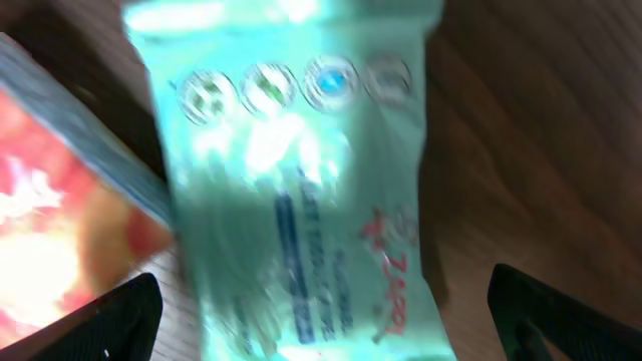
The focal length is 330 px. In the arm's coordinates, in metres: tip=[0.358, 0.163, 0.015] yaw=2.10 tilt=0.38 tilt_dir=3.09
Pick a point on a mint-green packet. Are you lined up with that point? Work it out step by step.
Mint-green packet: at (288, 81)
Going straight down, the gripper lands at: (305, 270)
Gap right in the picture ≈ -0.009 m
Gap up in the picture ≈ 0.061 m
Picture right, in the arm's axes = (cos(yaw), sin(yaw)) = (cos(2.10), sin(2.10)) = (-0.505, 0.863)
Picture up, in the arm's axes = (-sin(yaw), cos(yaw)) = (-0.863, -0.505)
Move = gap right × picture right + gap up × picture up = -0.009 × (-0.505, 0.863) + 0.061 × (-0.863, -0.505) = (-0.048, -0.039) m
Goal = tip + move = (0.358, 0.163) + (-0.048, -0.039) = (0.310, 0.124) m
Length of the move = √((-0.048)² + (-0.039)²) = 0.062 m
Lined up (within 0.02 m)? 0.062 ≥ 0.02, so no
